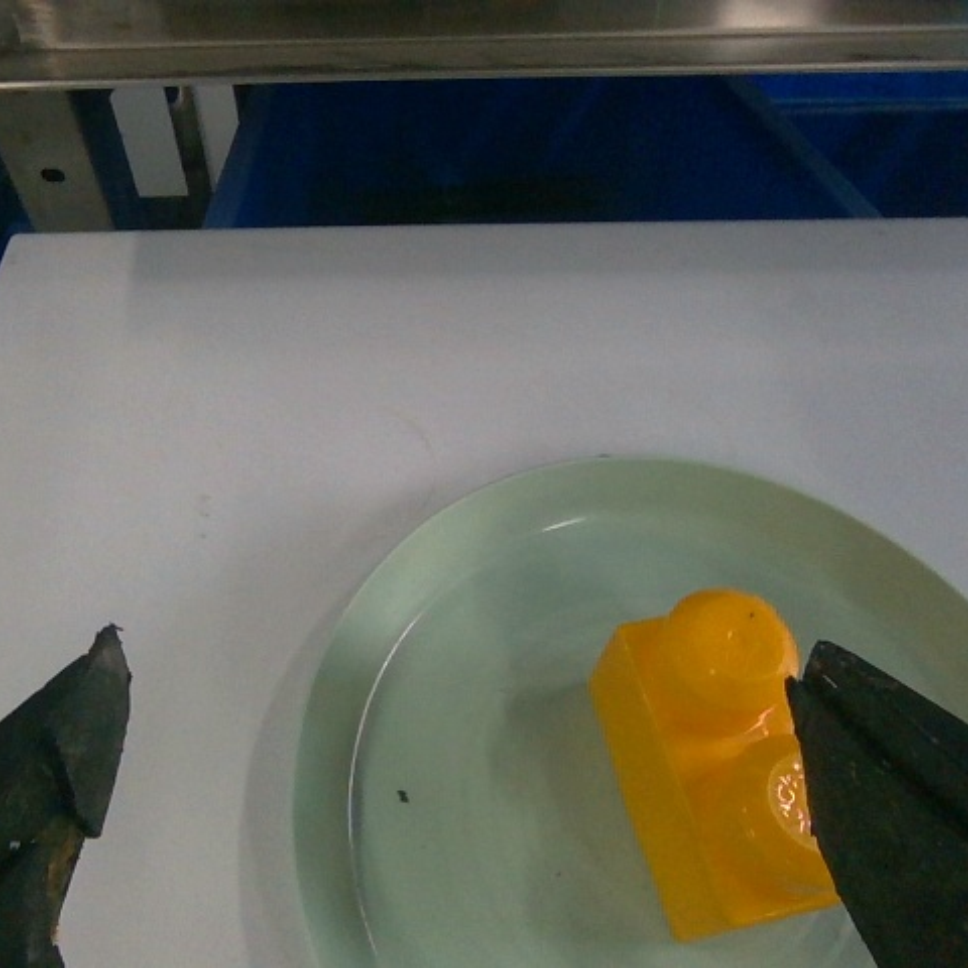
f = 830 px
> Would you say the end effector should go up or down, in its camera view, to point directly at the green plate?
Down
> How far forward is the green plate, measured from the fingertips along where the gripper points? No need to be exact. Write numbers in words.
Two inches
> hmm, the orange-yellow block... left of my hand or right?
Right
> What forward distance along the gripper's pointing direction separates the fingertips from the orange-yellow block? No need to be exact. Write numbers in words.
Two inches
